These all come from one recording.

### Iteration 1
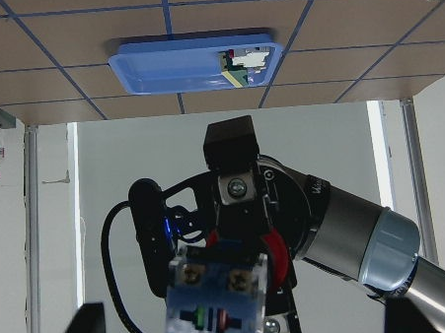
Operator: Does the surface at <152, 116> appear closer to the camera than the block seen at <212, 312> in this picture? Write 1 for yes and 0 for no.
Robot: 0

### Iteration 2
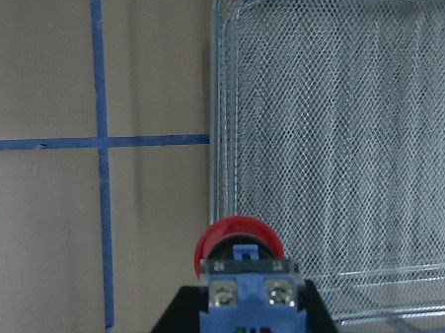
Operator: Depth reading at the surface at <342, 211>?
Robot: approximately 48.0 cm
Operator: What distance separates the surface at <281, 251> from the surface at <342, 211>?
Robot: approximately 28.8 cm
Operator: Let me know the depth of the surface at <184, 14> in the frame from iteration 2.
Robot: approximately 43.7 cm
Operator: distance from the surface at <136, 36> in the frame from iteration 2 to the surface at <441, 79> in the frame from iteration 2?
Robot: approximately 31.3 cm
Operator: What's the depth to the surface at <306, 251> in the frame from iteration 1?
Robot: approximately 43.2 cm
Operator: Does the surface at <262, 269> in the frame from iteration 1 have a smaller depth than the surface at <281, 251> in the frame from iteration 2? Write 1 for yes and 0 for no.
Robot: 1
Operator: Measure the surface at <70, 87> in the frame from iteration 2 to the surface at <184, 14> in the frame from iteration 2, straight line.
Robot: approximately 13.1 cm
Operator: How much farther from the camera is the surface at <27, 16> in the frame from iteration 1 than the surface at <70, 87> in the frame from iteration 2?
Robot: 27.3 cm
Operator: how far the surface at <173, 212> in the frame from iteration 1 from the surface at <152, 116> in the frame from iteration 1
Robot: approximately 109.4 cm
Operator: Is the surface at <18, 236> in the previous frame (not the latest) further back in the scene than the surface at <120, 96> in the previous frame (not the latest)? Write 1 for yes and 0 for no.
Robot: 1
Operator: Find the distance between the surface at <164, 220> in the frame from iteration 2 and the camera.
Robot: approximately 47.5 cm
